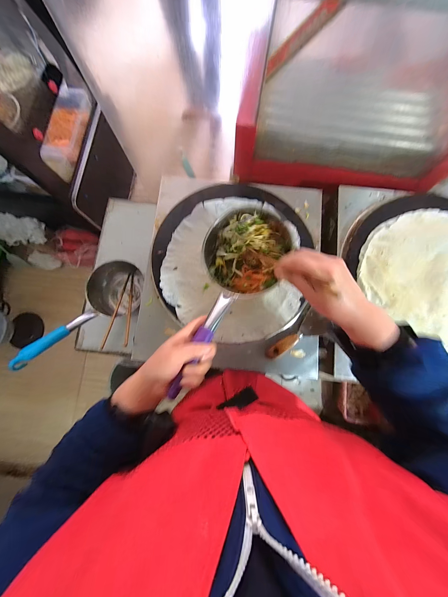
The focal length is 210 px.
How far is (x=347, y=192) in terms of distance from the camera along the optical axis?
563 millimetres

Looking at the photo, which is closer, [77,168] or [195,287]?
[195,287]

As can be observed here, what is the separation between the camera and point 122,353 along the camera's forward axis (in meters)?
0.640

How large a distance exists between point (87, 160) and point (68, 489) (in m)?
1.225

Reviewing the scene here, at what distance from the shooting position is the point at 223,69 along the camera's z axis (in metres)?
1.087

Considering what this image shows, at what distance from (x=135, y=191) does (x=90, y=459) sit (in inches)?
57.24

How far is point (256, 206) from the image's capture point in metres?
0.539

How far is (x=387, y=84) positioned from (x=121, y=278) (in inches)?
36.25

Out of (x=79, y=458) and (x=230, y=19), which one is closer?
(x=79, y=458)

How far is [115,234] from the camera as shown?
2.216 feet

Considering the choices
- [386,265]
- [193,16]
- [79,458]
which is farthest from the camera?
[193,16]

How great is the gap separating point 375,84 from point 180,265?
2.431 ft

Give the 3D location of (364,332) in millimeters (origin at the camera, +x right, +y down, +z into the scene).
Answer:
(170, 41, 259)

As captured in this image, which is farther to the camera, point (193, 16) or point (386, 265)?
point (193, 16)

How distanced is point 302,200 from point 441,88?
490mm

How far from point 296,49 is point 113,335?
2.510ft

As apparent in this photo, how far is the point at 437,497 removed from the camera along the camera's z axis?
0.184m

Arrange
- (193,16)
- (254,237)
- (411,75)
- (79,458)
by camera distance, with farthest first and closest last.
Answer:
(193,16) > (411,75) > (254,237) > (79,458)

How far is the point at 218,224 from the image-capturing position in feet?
1.320

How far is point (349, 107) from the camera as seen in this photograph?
2.139 feet

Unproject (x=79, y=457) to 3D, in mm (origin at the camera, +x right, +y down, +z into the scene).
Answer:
(-179, 197, 266)

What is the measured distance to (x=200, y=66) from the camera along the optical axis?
48.93 inches

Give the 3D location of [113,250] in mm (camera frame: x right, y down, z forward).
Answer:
(-346, -151, 670)
